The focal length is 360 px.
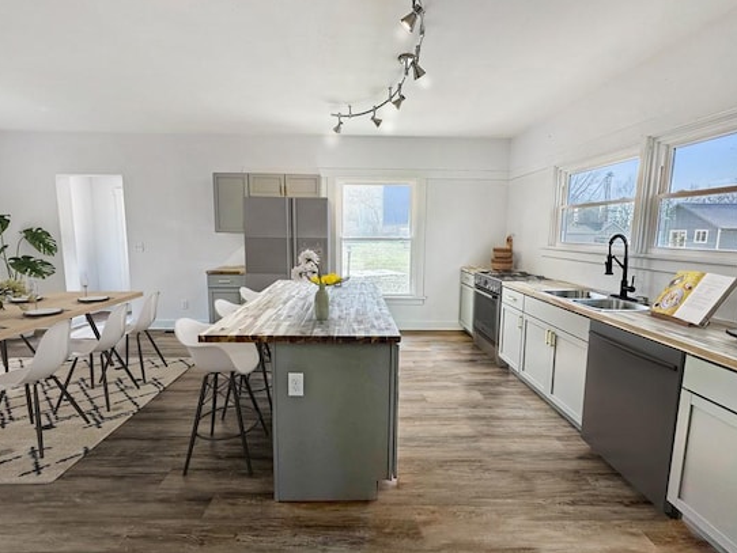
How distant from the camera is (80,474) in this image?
2.08 m

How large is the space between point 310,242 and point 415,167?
180 cm

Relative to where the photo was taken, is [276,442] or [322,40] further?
[322,40]

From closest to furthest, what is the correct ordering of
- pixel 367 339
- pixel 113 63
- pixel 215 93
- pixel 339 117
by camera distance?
pixel 367 339, pixel 113 63, pixel 215 93, pixel 339 117

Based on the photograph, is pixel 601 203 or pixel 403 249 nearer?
pixel 601 203

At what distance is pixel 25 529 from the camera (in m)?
1.71

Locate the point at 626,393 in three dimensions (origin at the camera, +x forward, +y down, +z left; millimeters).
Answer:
(2054, 651, -1434)

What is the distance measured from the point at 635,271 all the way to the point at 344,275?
3.33 m

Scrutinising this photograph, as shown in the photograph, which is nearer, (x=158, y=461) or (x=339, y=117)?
(x=158, y=461)

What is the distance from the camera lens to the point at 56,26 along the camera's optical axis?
2.25 m

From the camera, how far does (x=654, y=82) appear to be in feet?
8.77

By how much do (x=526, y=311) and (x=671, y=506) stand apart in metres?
1.68

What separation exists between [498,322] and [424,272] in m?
1.55

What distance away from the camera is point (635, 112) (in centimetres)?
286

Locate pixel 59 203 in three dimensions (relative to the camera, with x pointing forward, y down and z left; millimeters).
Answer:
(4844, -1012, 4255)

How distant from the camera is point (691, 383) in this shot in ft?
5.54

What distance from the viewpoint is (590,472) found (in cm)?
223

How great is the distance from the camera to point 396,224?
203 inches

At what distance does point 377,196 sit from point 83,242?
5.01 m

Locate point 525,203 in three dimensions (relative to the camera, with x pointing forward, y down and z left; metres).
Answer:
(4.68, -0.95, -2.01)

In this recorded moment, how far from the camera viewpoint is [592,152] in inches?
133

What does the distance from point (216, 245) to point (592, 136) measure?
15.2 feet

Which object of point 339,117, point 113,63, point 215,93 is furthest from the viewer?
point 339,117
